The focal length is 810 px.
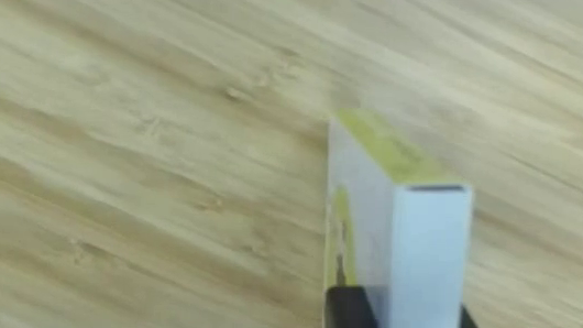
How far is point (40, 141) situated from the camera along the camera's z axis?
24.4 cm

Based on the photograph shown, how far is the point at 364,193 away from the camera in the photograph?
17.0 cm

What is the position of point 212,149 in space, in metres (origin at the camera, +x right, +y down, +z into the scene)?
(-0.024, -0.004, 0.246)

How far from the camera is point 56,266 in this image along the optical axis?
9.80 inches

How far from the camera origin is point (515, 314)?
0.842 feet

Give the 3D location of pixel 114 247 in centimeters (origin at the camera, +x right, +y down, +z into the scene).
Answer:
(-5.5, 2.6, 24.9)

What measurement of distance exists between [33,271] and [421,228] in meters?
0.15

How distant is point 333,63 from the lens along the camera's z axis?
24.4cm

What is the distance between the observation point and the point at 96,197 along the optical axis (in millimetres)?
246

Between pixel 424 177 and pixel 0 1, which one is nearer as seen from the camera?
pixel 424 177

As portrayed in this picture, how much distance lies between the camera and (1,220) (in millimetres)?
246

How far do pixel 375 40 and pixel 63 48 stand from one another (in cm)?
9.2

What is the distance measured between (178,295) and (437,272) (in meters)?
0.13

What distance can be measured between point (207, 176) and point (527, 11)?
0.347ft

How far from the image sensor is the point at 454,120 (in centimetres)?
24.8

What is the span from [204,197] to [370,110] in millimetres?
57

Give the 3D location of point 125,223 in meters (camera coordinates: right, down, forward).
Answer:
(-0.052, 0.019, 0.248)

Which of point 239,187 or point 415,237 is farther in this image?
point 239,187

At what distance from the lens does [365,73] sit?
245mm

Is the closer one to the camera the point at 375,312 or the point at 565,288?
the point at 375,312

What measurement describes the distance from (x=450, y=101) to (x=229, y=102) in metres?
0.07
